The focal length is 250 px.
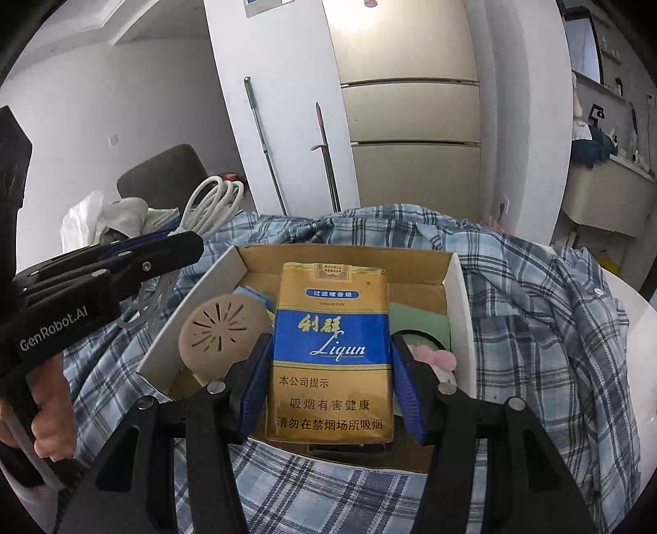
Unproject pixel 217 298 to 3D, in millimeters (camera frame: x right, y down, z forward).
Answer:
(-97, 21, 208)

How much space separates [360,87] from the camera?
739mm

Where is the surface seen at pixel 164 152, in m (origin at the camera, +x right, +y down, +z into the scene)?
(-0.584, -0.438, 0.689)

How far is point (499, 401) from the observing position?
136 millimetres

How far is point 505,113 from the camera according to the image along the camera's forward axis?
85.4cm

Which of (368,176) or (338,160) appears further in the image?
(338,160)

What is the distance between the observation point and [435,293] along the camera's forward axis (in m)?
0.227

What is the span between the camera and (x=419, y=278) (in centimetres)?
23.6

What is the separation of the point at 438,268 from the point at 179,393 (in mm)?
266

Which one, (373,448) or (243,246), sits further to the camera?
(243,246)

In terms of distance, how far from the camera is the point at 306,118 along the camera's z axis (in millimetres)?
1318

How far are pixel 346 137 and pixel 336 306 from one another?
148.2 centimetres

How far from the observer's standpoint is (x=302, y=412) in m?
0.091

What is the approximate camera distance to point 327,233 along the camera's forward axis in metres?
0.314

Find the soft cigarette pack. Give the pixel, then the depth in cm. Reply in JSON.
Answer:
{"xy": [331, 353], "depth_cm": 10.5}

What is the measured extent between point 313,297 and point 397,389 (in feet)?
0.186

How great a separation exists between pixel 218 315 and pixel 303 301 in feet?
0.381

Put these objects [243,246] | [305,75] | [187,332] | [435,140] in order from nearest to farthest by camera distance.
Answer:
[187,332]
[243,246]
[435,140]
[305,75]
